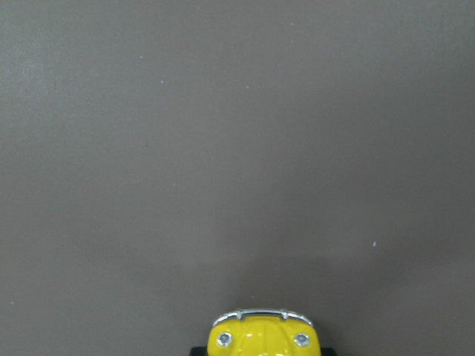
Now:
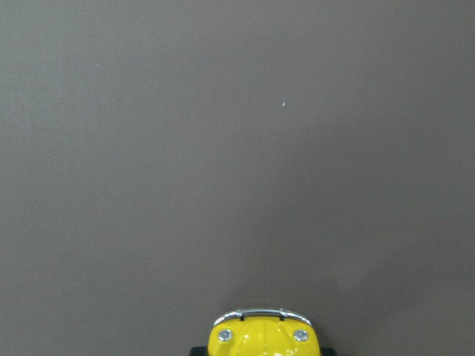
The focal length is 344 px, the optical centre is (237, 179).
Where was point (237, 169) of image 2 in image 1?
[319, 308]
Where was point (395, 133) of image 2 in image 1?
out of view
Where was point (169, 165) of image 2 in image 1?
[248, 299]
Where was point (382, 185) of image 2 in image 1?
[469, 335]
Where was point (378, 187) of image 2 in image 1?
[465, 336]
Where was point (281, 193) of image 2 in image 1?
[364, 338]
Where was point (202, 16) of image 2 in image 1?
[287, 134]
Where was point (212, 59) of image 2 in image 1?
[297, 184]
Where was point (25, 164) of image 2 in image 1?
[97, 288]
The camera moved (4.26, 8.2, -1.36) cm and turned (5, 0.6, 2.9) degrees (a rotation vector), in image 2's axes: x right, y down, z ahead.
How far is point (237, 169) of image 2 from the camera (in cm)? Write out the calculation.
Same point in image 1: (319, 308)
Lens distortion: small
Without the rotation = (319, 308) rotated by (-5, -0.6, -2.9) degrees = (326, 339)
Shift in y = 339 - 169 = 170 px
Pixels from centre = 339 - 179 = 160 px
Depth = (focal length · move down - pixels from centre · move ahead) / shift = (344 · 8.2 - 160 · (-1.36)) / 170 = (2820.8 - (-217.6)) / 170 = 3038.4 / 170 = 17.9 cm
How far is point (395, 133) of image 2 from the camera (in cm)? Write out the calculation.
Same point in image 1: out of view, so can't triangulate
Depth by eye ≈ 17.9 cm
